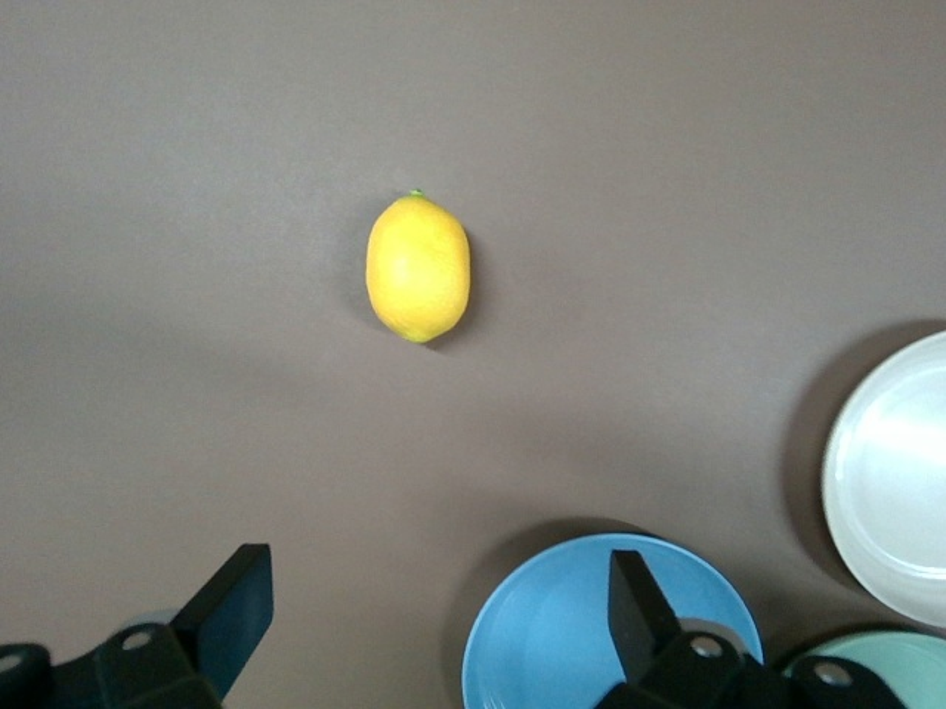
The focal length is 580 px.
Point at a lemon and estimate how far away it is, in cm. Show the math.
Pixel: (419, 247)
Opposite edges: (417, 191), (417, 341)
Size in the image = 341 − 191 = 150 px
Physical size ≈ 8.8 cm
Distance = focal length × physical size / size in the image = 580 × 8.8 / 150 = 34.0 cm
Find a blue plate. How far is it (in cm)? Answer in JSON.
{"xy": [540, 649], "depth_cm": 39.2}
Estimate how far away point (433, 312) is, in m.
0.322
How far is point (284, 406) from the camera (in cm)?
38.5
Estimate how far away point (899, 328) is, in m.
0.381
